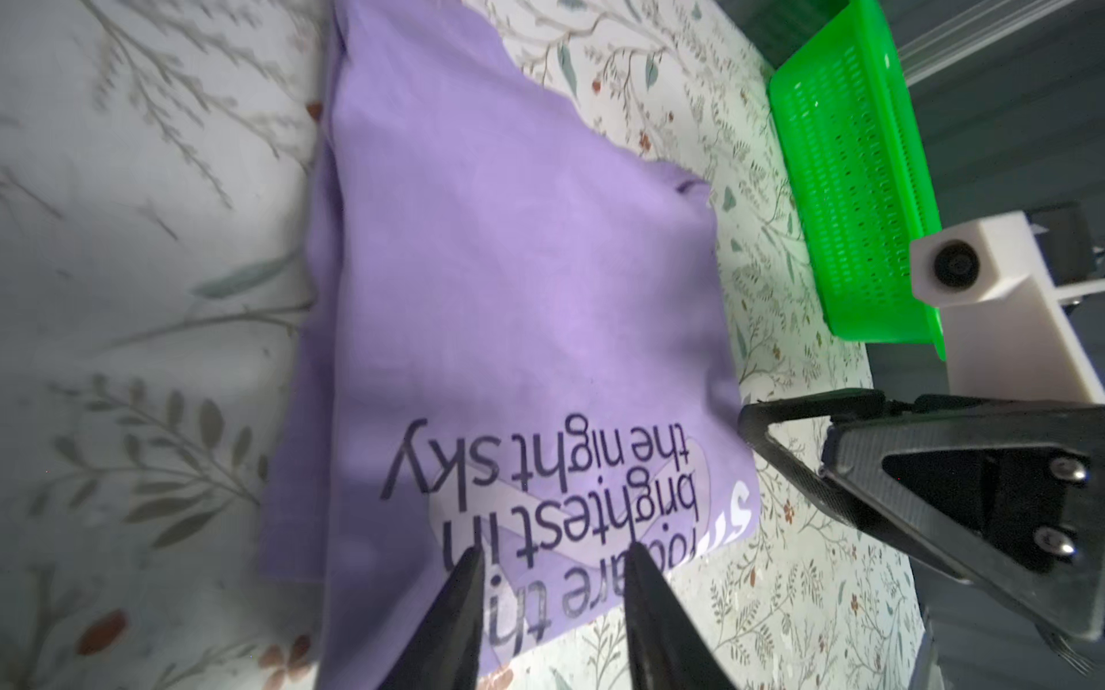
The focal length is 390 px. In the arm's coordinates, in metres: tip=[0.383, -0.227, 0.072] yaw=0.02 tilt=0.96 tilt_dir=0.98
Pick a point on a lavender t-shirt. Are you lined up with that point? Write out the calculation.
Lavender t-shirt: at (512, 363)
Spot straight below the gripper: (490, 550)
Offset right in the picture ≈ 0.006 m
Offset up in the picture ≈ 0.054 m
Picture right, in the arm's axes = (cos(yaw), sin(yaw)) = (cos(0.02), sin(0.02)) = (1.000, 0.020)
Picture up, in the arm's axes = (-sin(yaw), cos(yaw)) = (-0.020, 1.000)
Move = offset right × picture right + offset up × picture up = 0.006 × (1.000, 0.020) + 0.054 × (-0.020, 1.000) = (0.005, 0.054) m
New position = tip + move = (0.383, -0.227) + (0.005, 0.054) = (0.388, -0.173) m
Length of the move = √(0.005² + 0.054²) = 0.054 m
Lined up (within 0.02 m)? 0.054 ≥ 0.02, so no
